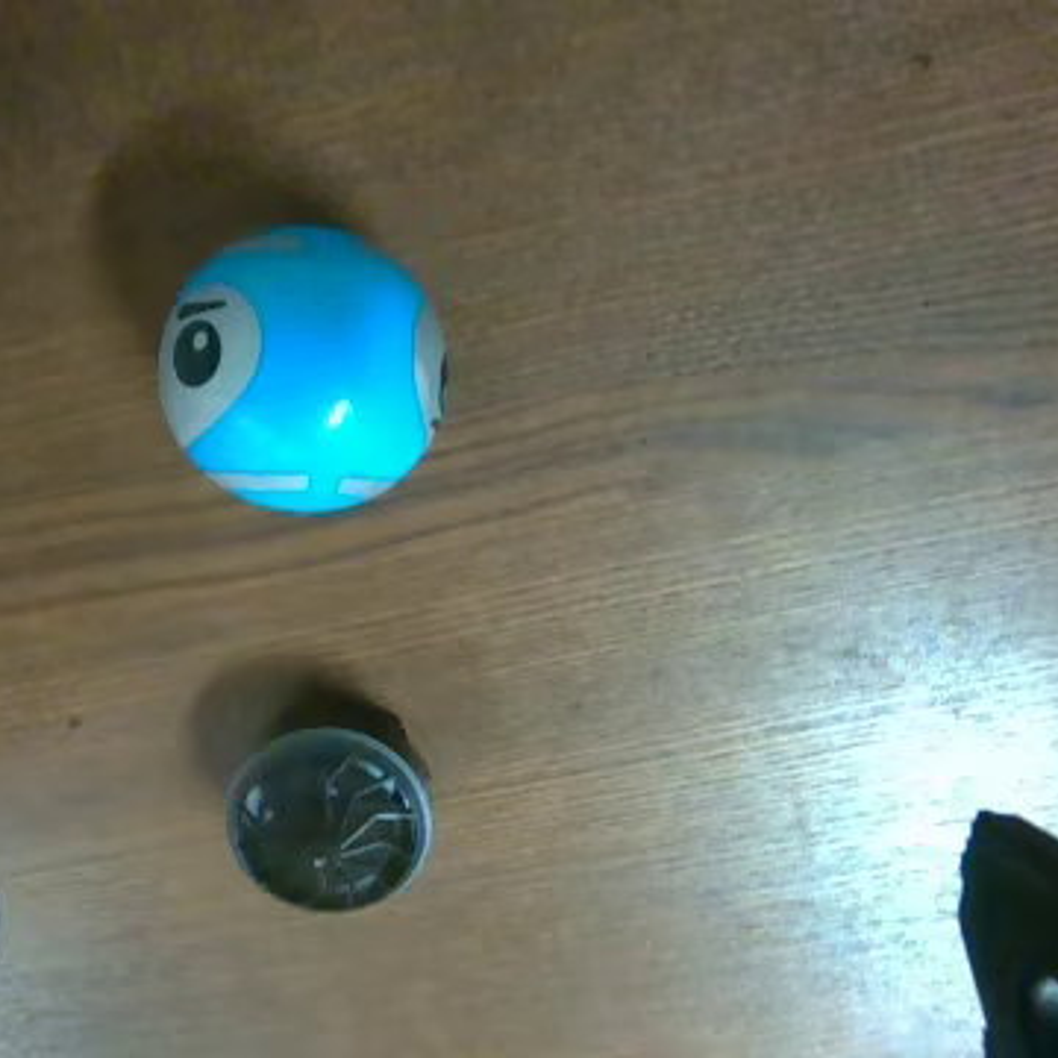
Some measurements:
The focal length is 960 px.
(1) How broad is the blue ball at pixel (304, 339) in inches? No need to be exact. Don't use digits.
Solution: Two inches.
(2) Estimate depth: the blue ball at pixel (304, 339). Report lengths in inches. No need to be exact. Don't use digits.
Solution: Seven inches.
